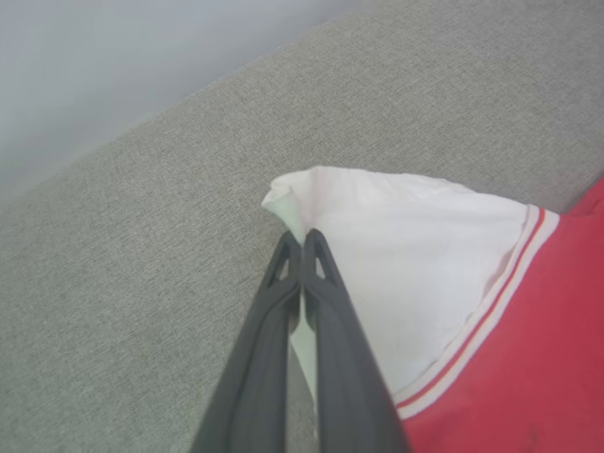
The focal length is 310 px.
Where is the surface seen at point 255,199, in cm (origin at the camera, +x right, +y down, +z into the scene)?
(-3.0, -1.8, 20.5)

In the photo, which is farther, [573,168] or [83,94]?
[83,94]

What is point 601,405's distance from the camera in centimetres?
15.4

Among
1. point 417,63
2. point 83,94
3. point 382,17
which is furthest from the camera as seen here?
point 83,94

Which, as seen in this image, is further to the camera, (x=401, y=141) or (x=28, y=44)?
(x=28, y=44)

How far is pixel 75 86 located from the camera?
0.326 meters

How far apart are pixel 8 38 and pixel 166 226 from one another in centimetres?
24.2

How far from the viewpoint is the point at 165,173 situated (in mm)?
222

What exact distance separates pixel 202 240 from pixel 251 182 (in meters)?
0.050

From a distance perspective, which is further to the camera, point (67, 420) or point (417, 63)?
point (417, 63)

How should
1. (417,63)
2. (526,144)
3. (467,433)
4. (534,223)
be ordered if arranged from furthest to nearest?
(417,63), (526,144), (534,223), (467,433)

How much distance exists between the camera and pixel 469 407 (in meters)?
0.156

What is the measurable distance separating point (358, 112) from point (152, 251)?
17.2cm

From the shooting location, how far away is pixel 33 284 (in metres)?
0.202

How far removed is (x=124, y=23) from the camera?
30.2cm

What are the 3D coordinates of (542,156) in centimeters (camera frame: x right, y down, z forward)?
(16.5, -4.8, 19.9)

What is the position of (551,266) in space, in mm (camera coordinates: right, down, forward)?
(149, 24, 174)

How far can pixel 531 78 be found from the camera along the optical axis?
0.724 feet

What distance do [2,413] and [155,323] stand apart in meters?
0.103

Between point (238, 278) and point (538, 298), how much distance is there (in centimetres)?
17.6

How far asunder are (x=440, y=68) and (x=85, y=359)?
1.029 ft

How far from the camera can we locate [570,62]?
0.224 metres

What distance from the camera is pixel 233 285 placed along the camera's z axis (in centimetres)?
18.8
